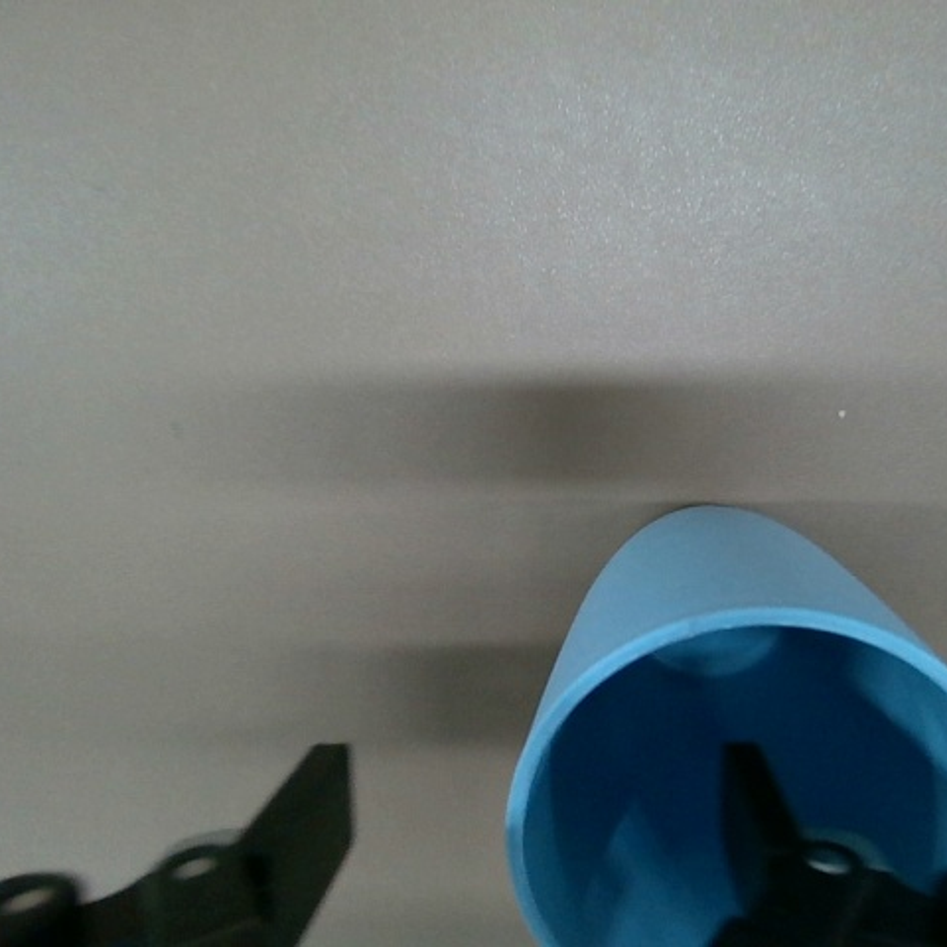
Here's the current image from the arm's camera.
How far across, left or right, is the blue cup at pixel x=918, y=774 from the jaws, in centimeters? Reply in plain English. 7 centimetres to the right, more or less.
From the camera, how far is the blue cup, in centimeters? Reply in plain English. Estimated at 15 centimetres.
